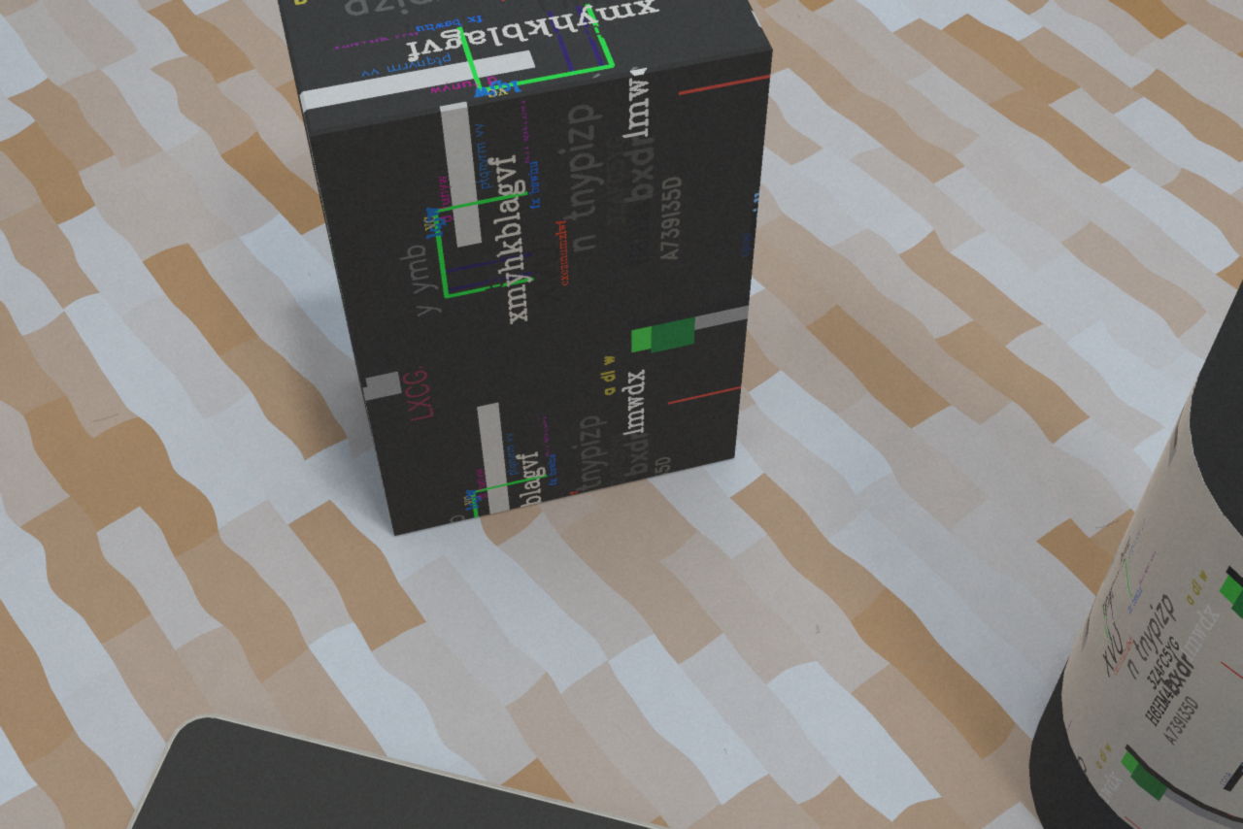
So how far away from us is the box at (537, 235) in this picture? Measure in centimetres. About 38.1 cm
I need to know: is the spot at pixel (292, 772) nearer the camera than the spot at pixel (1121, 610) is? No
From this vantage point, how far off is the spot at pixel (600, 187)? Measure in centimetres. About 37.4 cm
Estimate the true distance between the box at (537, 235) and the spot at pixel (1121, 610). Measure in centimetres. About 15.7 cm
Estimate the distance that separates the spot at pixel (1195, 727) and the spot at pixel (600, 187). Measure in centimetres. About 17.6 cm
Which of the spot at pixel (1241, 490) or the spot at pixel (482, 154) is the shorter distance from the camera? The spot at pixel (1241, 490)
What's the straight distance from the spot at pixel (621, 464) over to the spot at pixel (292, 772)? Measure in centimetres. About 12.7 cm
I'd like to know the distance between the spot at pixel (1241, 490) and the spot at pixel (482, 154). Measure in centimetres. About 17.4 cm
